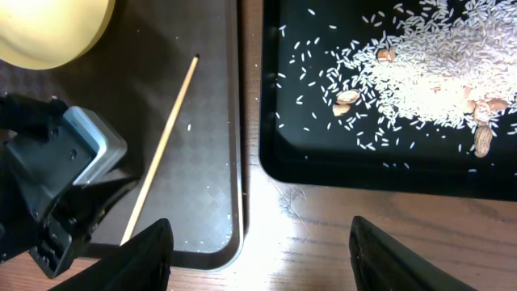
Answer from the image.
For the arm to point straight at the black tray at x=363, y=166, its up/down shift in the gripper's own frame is 52 millimeters down.
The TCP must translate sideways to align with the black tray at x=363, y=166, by 102 millimeters right.
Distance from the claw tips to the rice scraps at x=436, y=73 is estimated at 222 millimeters.
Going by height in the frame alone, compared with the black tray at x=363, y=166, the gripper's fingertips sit lower.
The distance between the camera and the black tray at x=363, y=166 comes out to 251 millimeters.
